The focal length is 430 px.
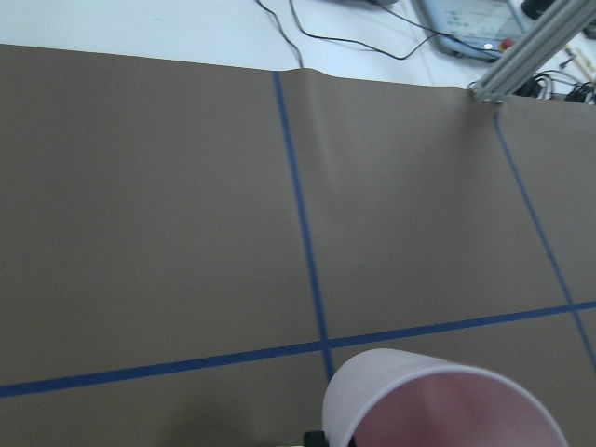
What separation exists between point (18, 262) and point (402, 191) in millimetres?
473

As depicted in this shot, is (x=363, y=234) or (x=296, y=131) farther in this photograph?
(x=296, y=131)

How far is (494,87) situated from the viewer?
0.729 meters

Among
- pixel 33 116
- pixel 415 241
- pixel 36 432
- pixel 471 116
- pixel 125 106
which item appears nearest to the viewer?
pixel 36 432

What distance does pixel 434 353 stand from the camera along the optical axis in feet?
1.714

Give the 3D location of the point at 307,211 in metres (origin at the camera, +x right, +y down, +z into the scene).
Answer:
(0.012, -0.018, 0.549)

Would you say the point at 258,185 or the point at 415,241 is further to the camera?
the point at 415,241

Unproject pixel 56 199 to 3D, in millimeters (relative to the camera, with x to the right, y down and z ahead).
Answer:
(-253, -27, 451)

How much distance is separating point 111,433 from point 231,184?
28.9 cm

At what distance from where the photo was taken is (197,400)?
1.358ft

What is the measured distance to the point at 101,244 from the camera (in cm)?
44.7

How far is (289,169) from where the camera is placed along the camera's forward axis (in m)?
0.568

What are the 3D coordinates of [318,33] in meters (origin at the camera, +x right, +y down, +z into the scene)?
(0.039, -0.385, 0.866)

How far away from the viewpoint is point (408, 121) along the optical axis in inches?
26.93

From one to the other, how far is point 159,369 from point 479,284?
42.3cm

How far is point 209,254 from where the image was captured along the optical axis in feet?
1.579

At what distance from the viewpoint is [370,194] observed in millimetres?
596

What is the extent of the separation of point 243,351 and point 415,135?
42.8cm

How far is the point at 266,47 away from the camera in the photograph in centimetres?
80.4

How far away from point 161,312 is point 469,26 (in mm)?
961

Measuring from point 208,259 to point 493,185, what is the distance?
47.0 centimetres

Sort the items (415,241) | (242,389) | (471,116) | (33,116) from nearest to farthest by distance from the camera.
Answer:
(242,389) → (33,116) → (415,241) → (471,116)

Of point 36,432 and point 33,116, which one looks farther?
point 33,116
